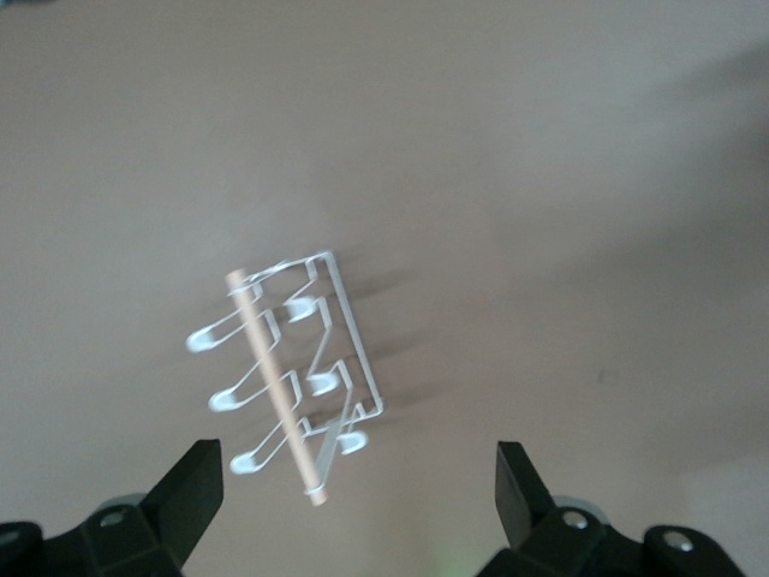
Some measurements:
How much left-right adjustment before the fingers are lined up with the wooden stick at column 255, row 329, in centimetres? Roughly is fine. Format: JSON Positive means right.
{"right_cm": -12}

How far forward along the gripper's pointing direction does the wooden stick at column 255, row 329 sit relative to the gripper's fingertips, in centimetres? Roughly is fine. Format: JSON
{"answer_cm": 28}

